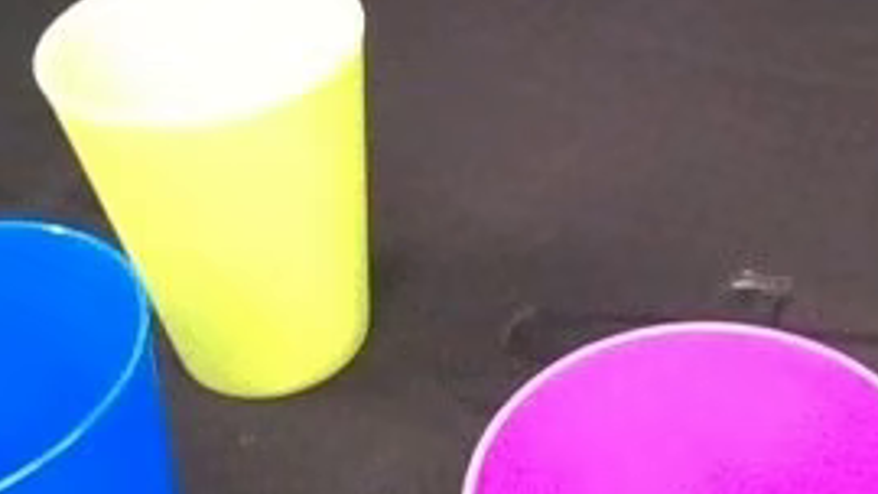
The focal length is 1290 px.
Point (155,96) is 0.058 metres above the table.
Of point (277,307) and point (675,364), point (277,307) is lower.
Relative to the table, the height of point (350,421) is 0.000 metres.
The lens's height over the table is 0.211 metres.
